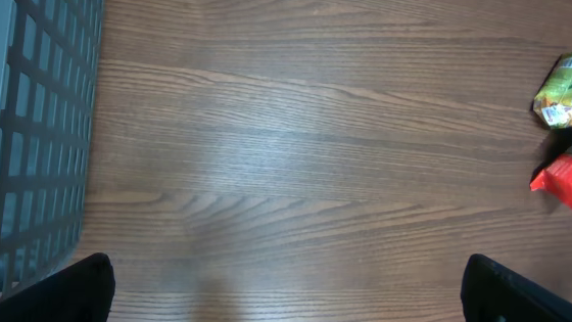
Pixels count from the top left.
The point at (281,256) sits 44.4 cm from the camera.
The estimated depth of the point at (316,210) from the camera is 45.8 cm.
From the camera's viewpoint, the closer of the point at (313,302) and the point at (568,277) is the point at (313,302).
